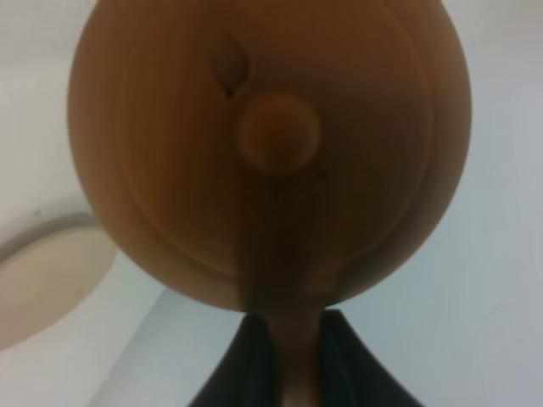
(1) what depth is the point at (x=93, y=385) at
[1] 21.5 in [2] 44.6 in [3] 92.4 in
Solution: 1
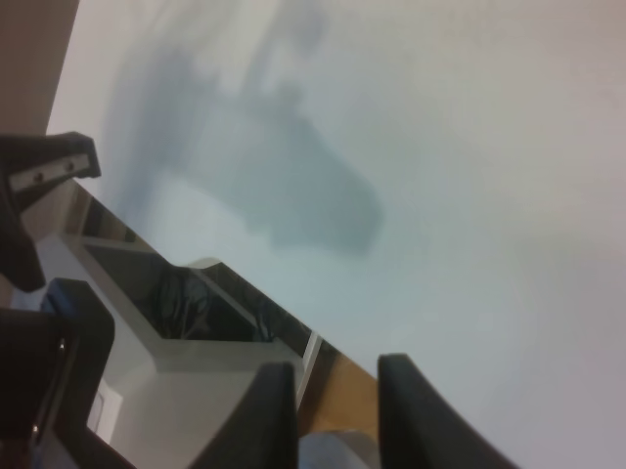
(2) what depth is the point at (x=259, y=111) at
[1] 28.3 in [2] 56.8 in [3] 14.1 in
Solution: 3
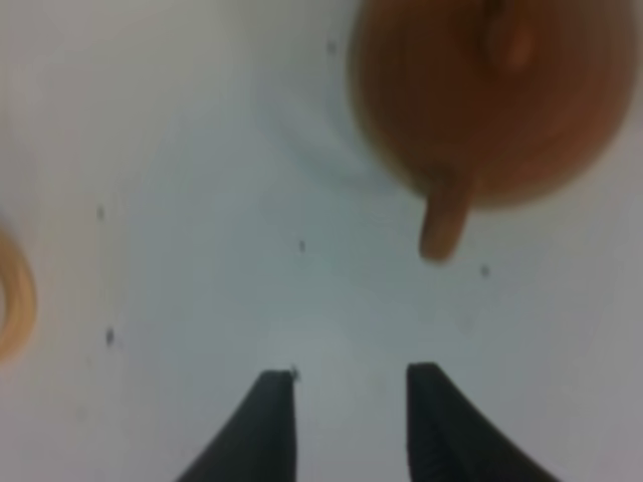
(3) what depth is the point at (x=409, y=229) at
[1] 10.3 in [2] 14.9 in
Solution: 1
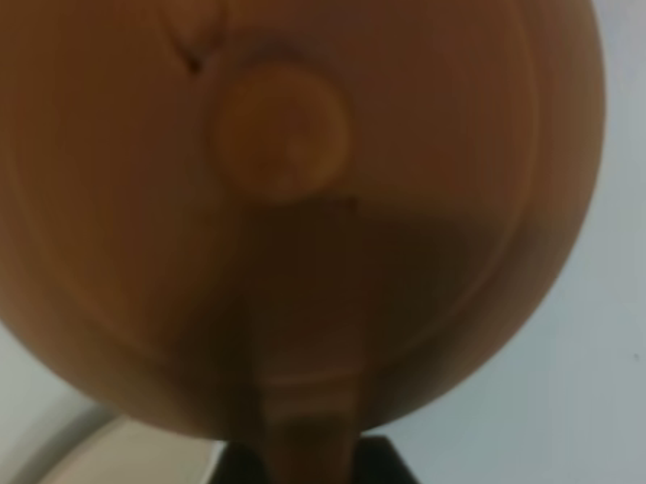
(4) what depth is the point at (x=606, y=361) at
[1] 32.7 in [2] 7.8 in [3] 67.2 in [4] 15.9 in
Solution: 4
